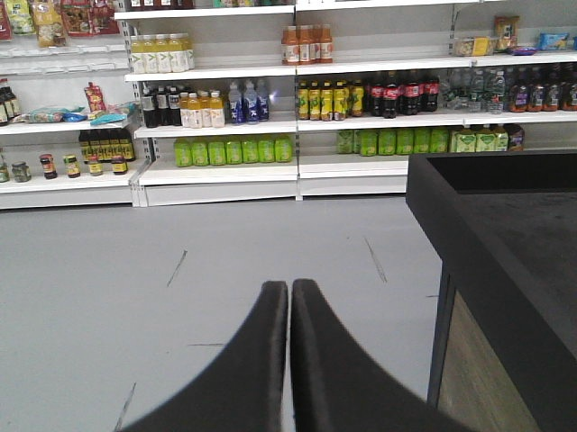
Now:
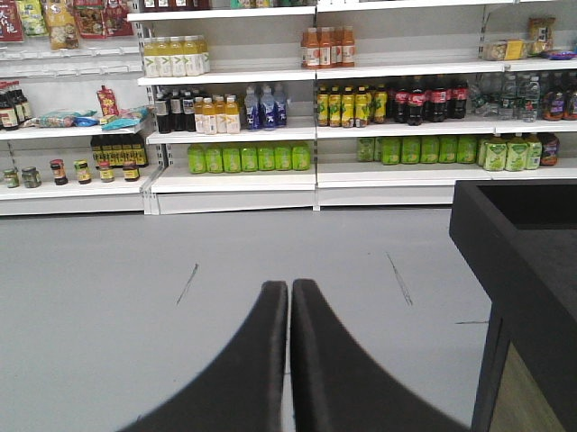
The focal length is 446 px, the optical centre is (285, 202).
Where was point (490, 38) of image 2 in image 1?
[459, 35]
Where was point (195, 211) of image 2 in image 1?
[182, 202]
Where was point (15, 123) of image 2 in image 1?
[5, 119]
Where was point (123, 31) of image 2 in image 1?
[109, 29]
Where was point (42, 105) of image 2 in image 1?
[31, 102]
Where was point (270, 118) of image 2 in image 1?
[253, 112]
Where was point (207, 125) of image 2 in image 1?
[193, 119]
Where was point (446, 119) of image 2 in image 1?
[419, 112]
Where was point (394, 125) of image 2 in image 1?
[371, 118]
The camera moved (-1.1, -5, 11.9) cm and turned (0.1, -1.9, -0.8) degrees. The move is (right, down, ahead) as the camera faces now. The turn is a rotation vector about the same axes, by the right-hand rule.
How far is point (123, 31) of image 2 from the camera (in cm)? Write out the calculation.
Match in image 1: (109, 29)
Lens distortion: small
Corrected for the turn = (109, 29) rotated by (-0.1, 1.9, 0.8) degrees = (128, 30)
Parallax in x = 128 - 123 = 5 px, too small to triangulate
Estimated depth: about 245.0 cm
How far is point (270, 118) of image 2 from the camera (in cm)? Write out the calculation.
Match in image 1: (253, 112)
Lens distortion: small
Corrected for the turn = (253, 112) rotated by (-0.1, 1.9, 0.8) degrees = (269, 113)
Parallax in y = 113 - 118 = -5 px, too small to triangulate
Estimated depth: about 237.0 cm
